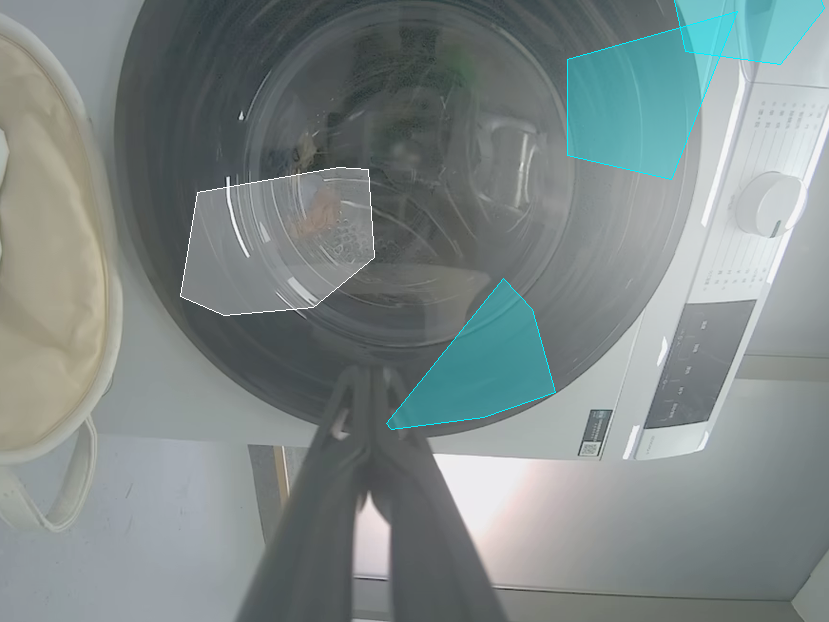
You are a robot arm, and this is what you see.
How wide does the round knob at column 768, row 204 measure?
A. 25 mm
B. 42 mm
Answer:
B. 42 mm
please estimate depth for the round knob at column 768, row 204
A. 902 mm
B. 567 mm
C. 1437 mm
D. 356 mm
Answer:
D. 356 mm
